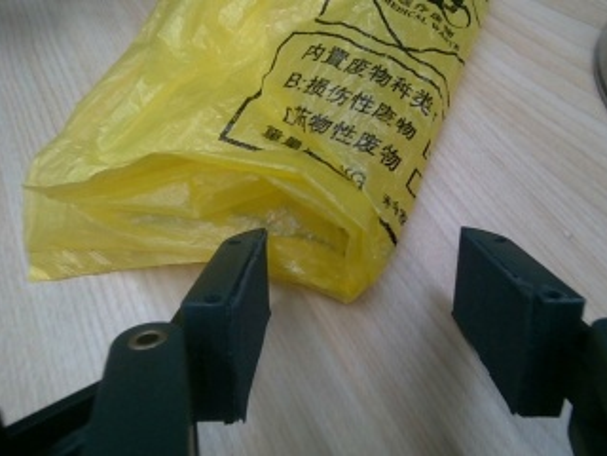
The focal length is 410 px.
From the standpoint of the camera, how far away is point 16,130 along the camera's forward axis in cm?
15.0

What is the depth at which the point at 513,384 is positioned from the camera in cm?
6.8

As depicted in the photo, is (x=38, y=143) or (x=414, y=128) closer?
(x=414, y=128)

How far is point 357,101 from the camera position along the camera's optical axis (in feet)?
0.329

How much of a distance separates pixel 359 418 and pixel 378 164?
59 millimetres

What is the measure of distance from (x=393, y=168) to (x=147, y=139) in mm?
57

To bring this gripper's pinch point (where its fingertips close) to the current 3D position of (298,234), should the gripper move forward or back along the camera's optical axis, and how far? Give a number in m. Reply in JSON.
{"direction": "back", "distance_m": 0.019}

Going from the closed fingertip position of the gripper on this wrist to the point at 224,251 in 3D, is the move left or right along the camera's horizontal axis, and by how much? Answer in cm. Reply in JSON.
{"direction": "left", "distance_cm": 3.1}

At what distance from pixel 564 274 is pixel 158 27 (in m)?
0.140

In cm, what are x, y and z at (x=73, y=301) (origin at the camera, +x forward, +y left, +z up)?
(11.4, 6.2, -2.0)

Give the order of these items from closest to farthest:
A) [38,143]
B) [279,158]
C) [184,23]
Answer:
[279,158] → [184,23] → [38,143]

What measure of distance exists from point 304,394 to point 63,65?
6.19 inches

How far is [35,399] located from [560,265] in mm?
139

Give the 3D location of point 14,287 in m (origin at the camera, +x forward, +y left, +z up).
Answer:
(0.118, 0.079, -0.016)

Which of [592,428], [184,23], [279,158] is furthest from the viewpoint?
[184,23]

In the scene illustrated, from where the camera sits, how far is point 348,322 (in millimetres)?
106

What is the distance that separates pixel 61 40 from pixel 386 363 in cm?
18.1

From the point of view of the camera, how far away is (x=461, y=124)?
0.141 meters

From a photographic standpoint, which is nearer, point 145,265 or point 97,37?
point 145,265

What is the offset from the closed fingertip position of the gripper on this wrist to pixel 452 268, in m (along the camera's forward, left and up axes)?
(0.001, -0.026, -0.005)

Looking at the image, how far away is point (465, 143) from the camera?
136 mm

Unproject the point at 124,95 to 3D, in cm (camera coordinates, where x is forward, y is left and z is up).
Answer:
(10.9, 4.6, 3.4)

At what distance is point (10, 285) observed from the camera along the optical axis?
0.387ft

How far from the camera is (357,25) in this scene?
117mm

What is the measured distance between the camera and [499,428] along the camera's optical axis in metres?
0.091

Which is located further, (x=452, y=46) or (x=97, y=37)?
(x=97, y=37)

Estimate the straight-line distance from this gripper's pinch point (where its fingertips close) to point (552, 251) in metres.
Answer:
0.056
